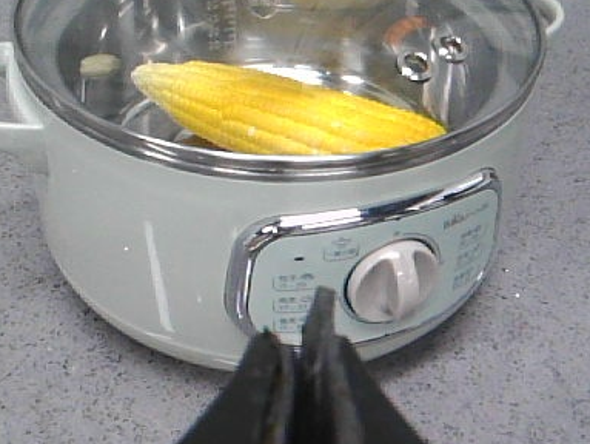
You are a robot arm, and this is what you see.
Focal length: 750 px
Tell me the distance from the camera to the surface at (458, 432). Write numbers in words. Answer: thirty-four centimetres
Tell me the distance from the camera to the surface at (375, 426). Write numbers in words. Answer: nine centimetres
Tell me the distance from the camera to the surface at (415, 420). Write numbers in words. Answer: thirty-five centimetres
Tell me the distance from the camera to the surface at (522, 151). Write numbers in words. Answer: fifty centimetres
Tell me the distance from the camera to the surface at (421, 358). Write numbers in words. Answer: thirty-seven centimetres
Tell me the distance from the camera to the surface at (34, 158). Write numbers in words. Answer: thirty-one centimetres
